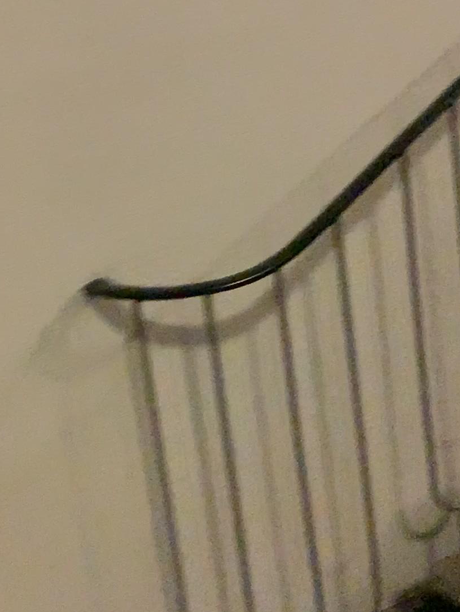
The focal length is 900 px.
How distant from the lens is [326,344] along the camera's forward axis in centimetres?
202

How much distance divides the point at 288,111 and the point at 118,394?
0.69m

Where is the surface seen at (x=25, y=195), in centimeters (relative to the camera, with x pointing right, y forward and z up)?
(-38, 167, 21)

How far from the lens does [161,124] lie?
1.76 metres

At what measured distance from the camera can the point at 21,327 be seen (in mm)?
1712

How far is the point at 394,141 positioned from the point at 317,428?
667 mm

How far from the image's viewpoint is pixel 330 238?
198 centimetres

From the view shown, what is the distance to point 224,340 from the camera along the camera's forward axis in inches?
75.2

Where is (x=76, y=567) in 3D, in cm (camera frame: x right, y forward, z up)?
(-31, 187, -54)

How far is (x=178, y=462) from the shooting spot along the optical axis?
6.30 feet

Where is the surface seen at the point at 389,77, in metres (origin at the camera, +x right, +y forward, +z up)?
(0.35, 1.97, 0.50)

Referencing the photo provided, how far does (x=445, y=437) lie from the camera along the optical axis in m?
2.24

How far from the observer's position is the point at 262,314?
1.94m

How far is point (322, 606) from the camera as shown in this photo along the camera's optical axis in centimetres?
206

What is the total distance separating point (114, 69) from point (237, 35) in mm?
271
